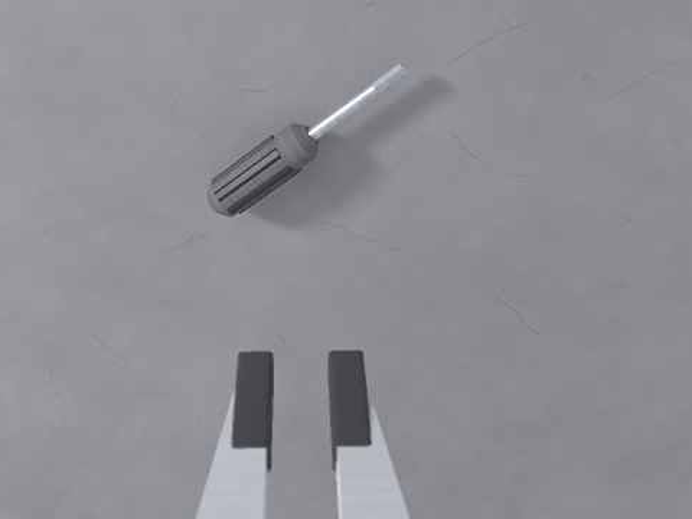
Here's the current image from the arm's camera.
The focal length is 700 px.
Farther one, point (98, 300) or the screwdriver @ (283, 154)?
Point (98, 300) is deeper.
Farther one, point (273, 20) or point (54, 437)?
Point (54, 437) is deeper.
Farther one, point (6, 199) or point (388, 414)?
Point (388, 414) is deeper.
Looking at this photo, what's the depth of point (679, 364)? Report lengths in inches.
Its depth is about 11.7 in.
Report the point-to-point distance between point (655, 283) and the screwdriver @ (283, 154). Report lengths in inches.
My estimate is 6.0 in.
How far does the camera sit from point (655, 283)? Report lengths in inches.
Looks like 10.6 in.
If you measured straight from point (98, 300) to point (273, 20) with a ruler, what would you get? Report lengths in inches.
About 4.9 in.
